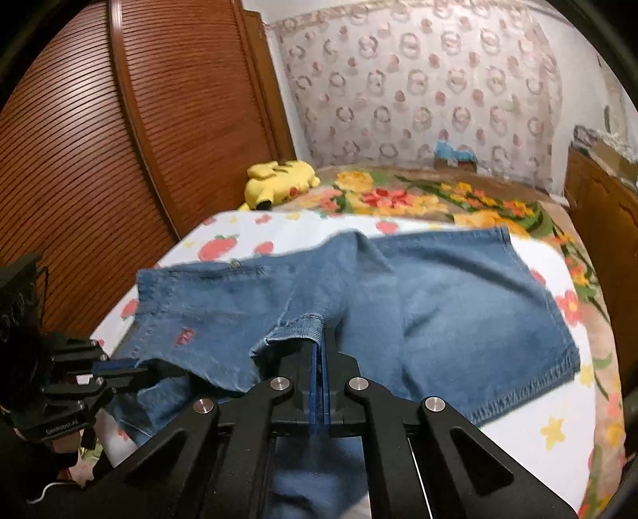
Between the yellow plush at (283, 180) and pixel (526, 234), the distance is 39.8 inches.
Between pixel (381, 134) and the yellow plush at (283, 180), the more distant from the lens is pixel (381, 134).
Depth-wise, of pixel (526, 234) and pixel (440, 247), the nearer is pixel (440, 247).
Of the two, pixel (285, 363) and pixel (229, 90), the farther is pixel (229, 90).
